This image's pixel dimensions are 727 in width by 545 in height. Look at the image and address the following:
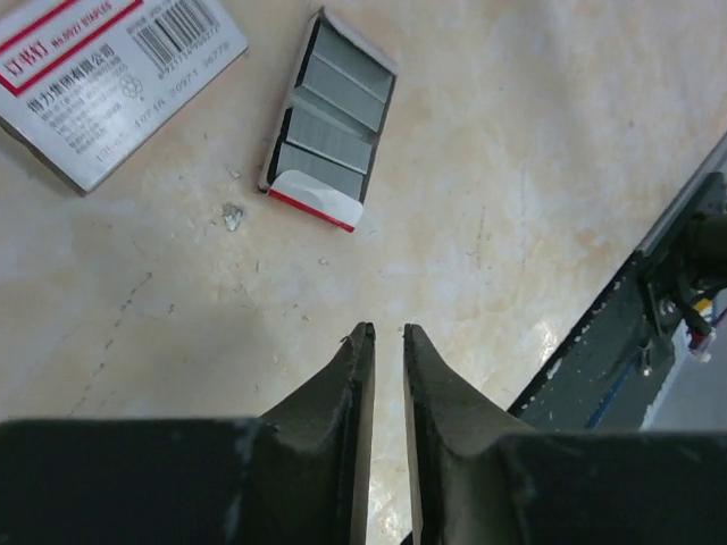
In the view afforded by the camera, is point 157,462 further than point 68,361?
No

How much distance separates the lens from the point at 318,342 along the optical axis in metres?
0.190

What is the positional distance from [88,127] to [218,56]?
0.146 feet

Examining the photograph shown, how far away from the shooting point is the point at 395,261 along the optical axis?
21.3 cm

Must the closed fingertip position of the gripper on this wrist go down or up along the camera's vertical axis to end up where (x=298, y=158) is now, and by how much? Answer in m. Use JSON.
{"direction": "up", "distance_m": 0.059}

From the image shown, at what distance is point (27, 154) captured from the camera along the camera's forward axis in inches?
5.20

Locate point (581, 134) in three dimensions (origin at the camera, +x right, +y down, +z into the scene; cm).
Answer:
(13.9, -8.8, 30.6)

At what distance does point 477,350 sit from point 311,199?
0.422ft

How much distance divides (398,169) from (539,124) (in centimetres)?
11.5

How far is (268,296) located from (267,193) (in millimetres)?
37

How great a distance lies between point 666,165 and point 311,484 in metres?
0.446

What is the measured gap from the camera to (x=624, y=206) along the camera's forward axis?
34.9 cm

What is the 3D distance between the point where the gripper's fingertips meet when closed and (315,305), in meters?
0.048

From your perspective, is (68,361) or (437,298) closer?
(68,361)

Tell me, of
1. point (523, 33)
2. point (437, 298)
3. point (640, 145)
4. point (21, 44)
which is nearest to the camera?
point (21, 44)

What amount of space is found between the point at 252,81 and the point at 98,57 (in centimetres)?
5.1

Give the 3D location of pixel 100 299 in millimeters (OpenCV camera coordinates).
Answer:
(-75, 8, 144)

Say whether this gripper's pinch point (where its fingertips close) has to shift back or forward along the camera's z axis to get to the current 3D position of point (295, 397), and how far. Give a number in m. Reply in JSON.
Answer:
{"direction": "back", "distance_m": 0.059}

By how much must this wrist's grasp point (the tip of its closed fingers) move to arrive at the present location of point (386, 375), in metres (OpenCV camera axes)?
(0.003, 0.025, 0.063)

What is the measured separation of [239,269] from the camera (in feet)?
0.555

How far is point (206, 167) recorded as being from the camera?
161 mm

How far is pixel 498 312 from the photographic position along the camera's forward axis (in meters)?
0.259

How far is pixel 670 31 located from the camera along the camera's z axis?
0.390 metres

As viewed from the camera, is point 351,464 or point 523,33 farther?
point 523,33

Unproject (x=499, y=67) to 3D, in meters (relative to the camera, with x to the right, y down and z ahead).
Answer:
(0.071, -0.107, 0.251)

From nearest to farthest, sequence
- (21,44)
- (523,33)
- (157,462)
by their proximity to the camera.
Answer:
(157,462), (21,44), (523,33)

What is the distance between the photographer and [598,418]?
322 mm
